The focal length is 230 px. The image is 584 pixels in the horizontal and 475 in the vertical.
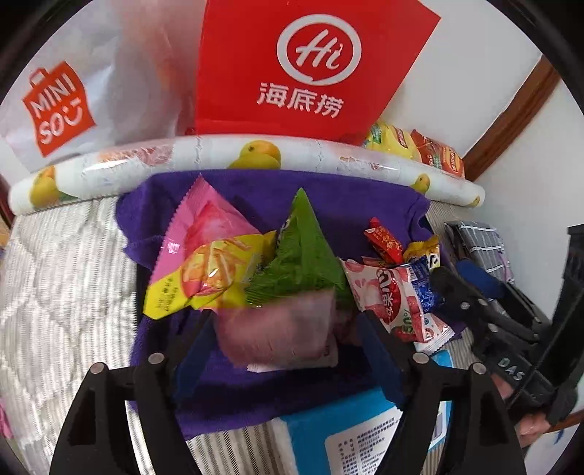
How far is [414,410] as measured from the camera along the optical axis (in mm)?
47

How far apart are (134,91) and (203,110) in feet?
0.274

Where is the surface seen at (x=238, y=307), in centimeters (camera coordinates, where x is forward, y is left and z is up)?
(12.8, 2.9, -3.1)

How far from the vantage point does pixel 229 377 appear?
0.147 meters

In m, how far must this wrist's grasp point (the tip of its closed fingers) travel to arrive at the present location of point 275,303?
0.010

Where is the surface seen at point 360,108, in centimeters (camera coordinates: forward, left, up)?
(22.1, -8.8, 17.7)

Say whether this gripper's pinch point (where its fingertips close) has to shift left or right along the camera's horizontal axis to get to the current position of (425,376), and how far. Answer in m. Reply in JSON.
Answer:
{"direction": "right", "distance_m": 0.049}

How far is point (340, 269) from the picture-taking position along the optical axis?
141 mm

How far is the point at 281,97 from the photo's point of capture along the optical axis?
0.199 meters

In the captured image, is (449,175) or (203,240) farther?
(449,175)

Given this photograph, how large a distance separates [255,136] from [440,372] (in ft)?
0.747

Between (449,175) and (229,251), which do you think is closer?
(229,251)

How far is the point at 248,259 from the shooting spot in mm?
138

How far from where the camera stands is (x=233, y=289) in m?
0.126

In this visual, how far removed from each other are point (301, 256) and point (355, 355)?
114mm

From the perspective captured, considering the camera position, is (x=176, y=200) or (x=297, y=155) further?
(x=297, y=155)

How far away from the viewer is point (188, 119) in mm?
233

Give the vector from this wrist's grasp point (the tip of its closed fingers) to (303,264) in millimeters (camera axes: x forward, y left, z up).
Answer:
(1, -9, 29)

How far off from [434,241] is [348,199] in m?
0.112

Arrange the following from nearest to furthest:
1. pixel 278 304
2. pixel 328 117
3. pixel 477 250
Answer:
pixel 278 304 → pixel 328 117 → pixel 477 250

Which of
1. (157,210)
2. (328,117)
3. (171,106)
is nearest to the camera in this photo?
(157,210)

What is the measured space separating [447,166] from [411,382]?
516mm

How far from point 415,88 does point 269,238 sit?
42.1 centimetres

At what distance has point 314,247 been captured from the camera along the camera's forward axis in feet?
0.448

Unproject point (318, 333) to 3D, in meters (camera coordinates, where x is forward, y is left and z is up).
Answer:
(0.123, -0.017, -0.045)

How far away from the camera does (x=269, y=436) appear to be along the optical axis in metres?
0.137

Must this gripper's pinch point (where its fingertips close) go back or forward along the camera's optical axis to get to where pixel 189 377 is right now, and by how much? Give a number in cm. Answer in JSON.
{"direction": "back", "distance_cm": 5.9}
